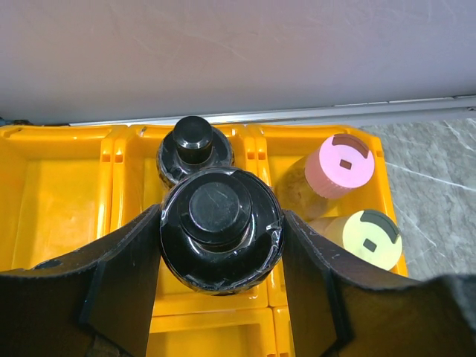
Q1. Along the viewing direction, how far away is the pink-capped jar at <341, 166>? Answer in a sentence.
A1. It's roughly 226 mm from the lens.

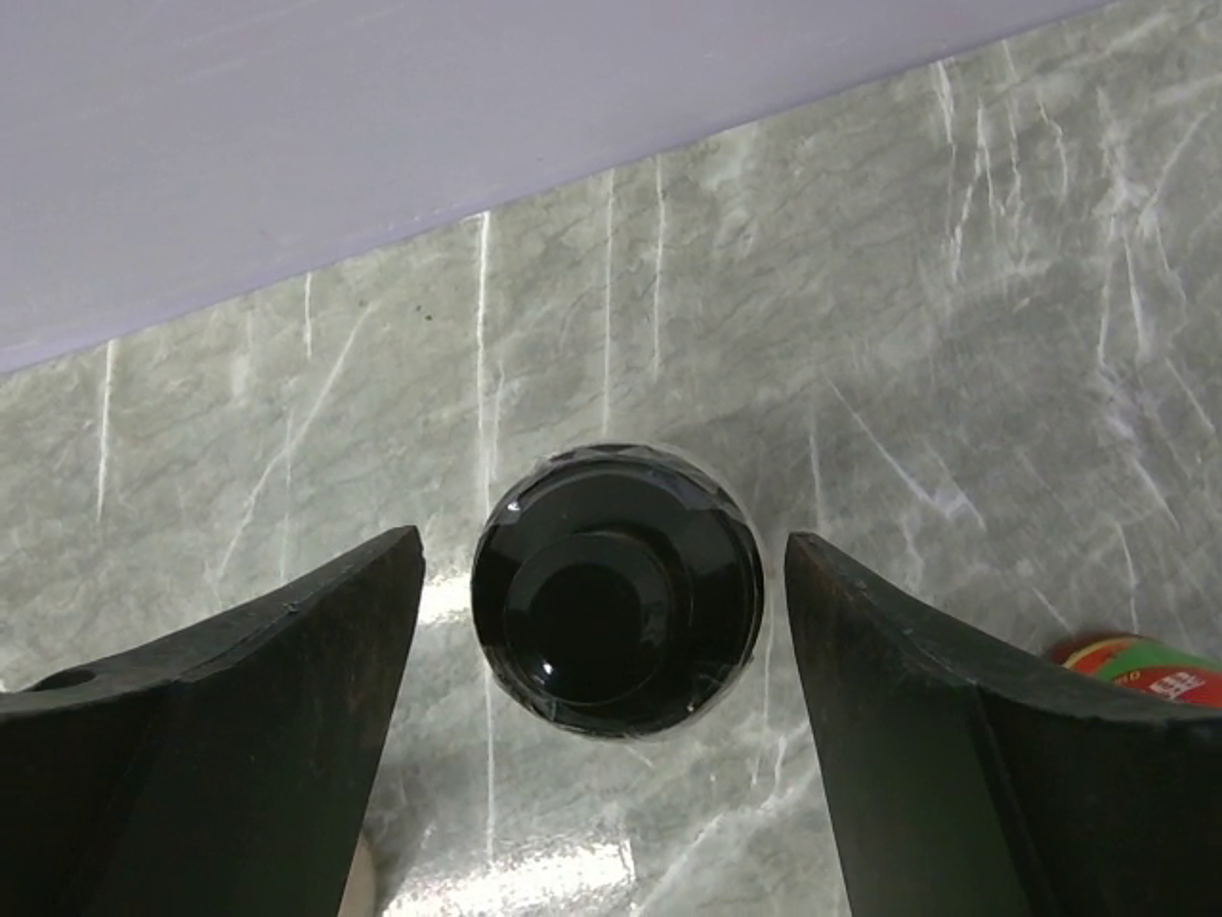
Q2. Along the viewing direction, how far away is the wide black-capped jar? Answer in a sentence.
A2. It's roughly 111 mm from the lens.

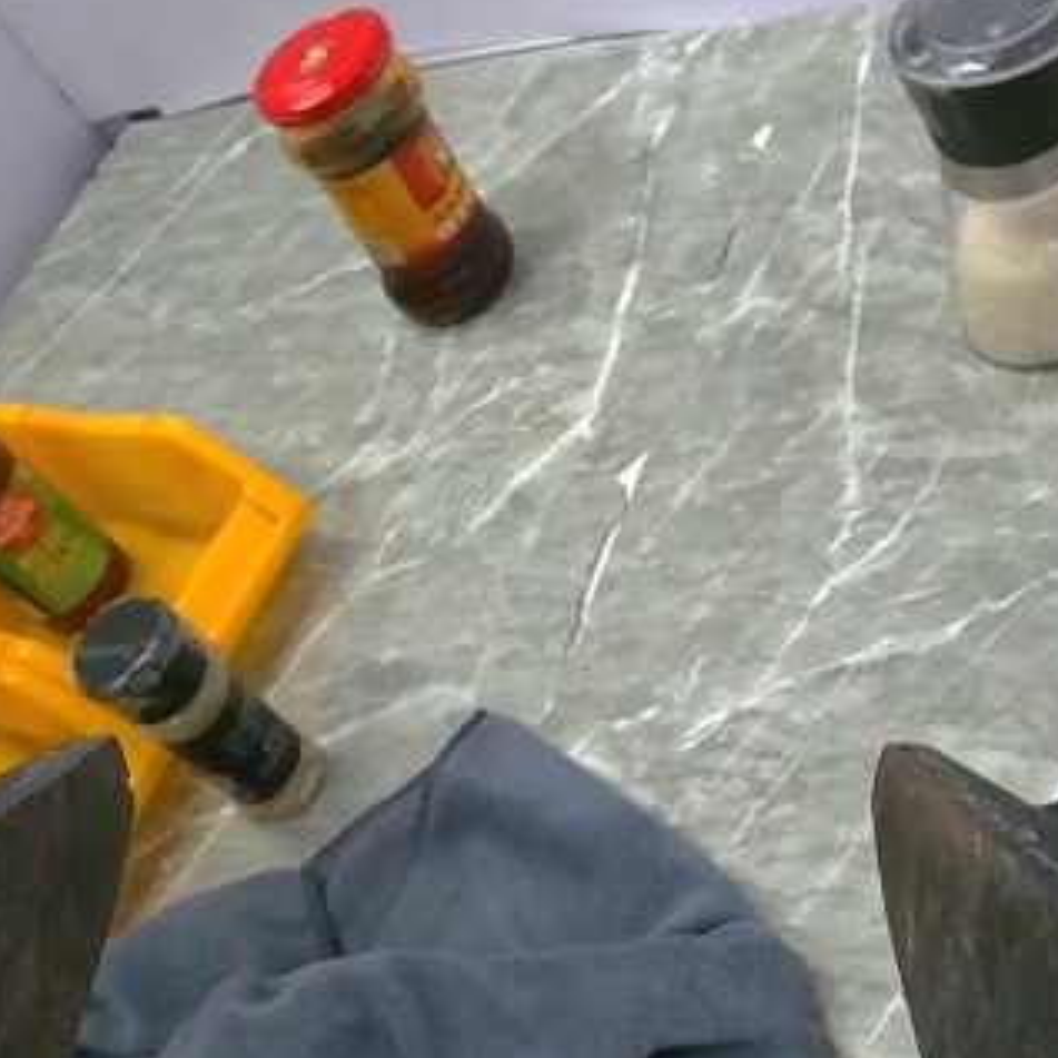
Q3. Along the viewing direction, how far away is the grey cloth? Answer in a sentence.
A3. It's roughly 391 mm from the lens.

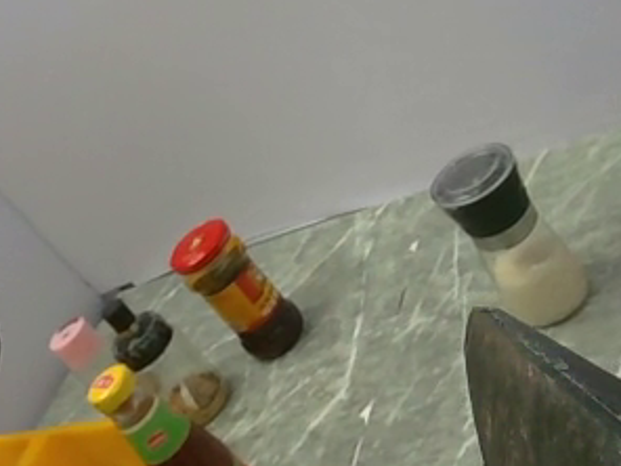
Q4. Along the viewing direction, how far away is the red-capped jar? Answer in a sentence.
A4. It's roughly 740 mm from the lens.

